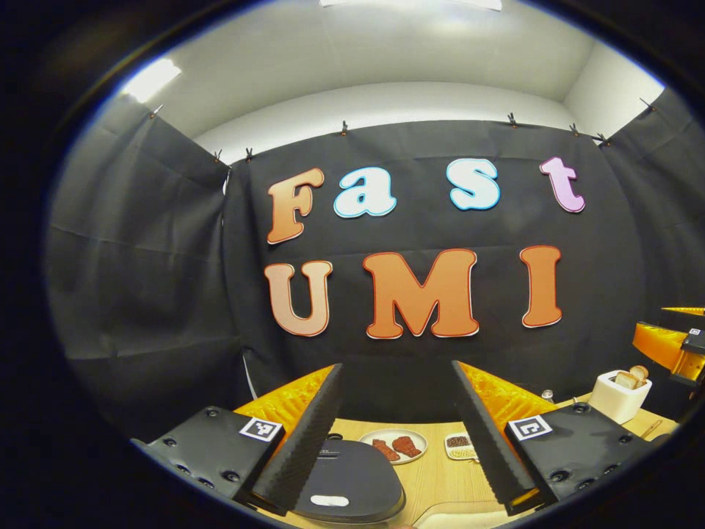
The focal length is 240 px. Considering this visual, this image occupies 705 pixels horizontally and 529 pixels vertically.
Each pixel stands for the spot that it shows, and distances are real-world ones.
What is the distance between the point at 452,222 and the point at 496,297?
0.993ft

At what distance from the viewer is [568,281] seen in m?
0.514

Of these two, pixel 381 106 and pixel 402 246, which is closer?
pixel 402 246

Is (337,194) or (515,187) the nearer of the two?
(515,187)

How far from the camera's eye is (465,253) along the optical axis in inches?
25.26

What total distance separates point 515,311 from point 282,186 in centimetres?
107.2

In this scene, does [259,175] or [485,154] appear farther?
[259,175]

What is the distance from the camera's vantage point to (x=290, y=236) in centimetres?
91.7

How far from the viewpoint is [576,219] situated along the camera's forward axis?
523mm

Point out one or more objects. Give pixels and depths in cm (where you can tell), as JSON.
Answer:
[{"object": "white chopstick holder", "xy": [619, 397]}, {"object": "plate", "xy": [393, 447], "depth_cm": 46.9}, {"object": "rice cooker", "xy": [349, 481]}]

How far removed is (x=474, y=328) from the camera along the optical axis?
0.607 meters

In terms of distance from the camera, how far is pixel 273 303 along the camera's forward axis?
914mm

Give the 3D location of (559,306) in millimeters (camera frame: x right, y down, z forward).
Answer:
(647, 153, 517)

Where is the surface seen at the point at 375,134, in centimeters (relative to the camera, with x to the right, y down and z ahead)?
(7.3, -62.6, 84.8)

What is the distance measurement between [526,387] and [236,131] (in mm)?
2071

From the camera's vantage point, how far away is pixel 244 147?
1120 mm

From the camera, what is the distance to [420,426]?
0.580m

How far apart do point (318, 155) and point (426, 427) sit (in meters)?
1.278
